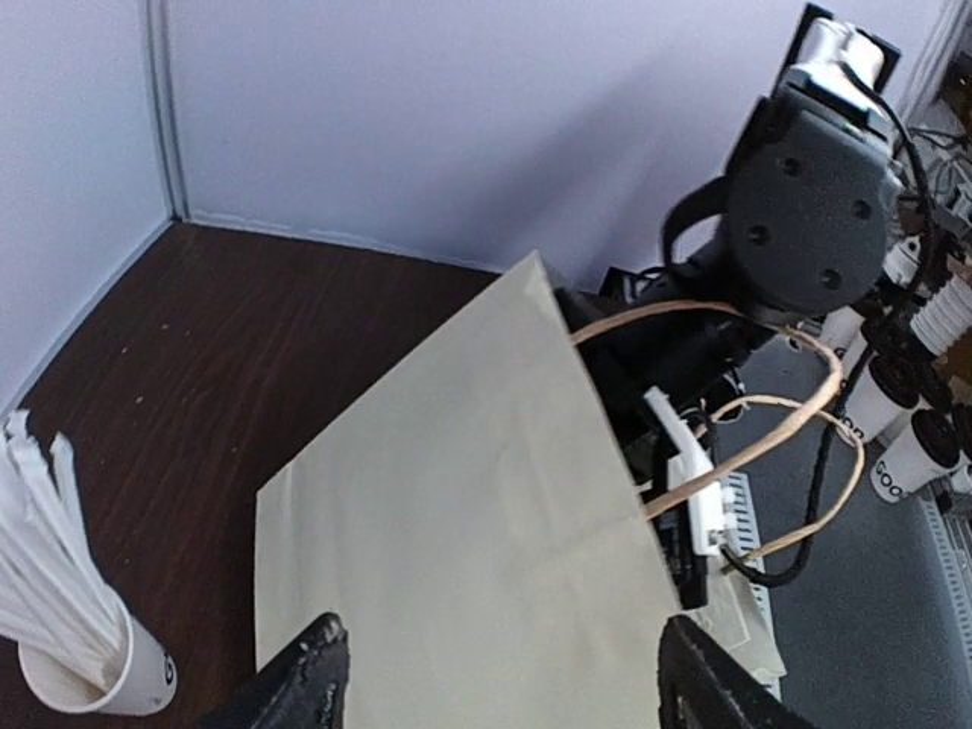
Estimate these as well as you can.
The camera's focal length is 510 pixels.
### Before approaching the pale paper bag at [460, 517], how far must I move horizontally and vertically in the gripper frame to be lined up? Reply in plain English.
It's 17 mm to the left and 44 mm down.

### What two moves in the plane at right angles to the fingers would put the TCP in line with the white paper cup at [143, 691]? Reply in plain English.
230 mm to the left and 191 mm down.

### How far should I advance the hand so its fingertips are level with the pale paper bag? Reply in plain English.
Estimated 94 mm.

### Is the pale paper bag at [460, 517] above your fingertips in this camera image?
Yes.

